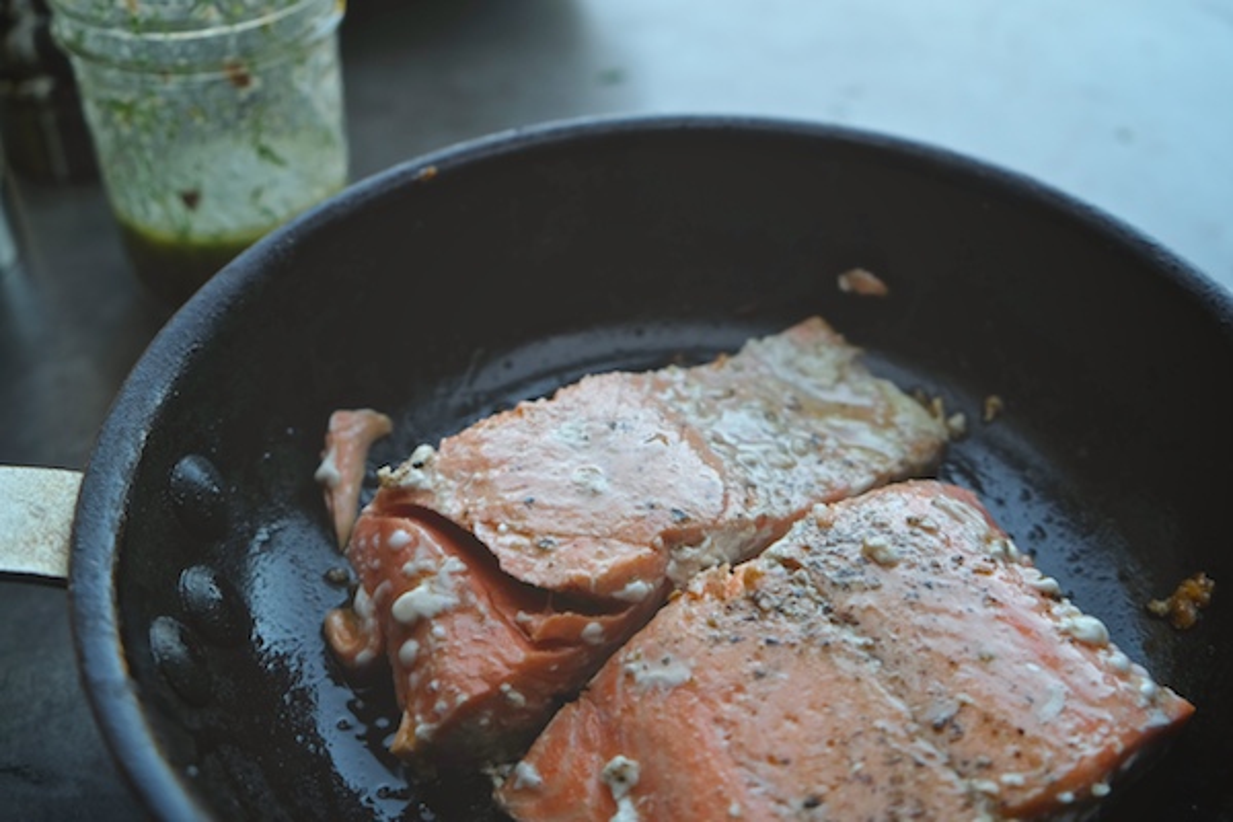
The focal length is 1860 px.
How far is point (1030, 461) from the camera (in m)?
0.442
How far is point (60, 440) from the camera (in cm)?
48.6
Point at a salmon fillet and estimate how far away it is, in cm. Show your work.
Position in the image: (599, 522)
Opposite edges: (346, 658), (870, 375)
Apparent size = √((870 - 346)² + (658 - 375)²) = 596 px
Real size ≈ 12.5 cm
Depth = focal length · real size / apparent size = 1860 · 12.5 / 596 = 39.0 cm
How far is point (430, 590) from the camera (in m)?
0.374
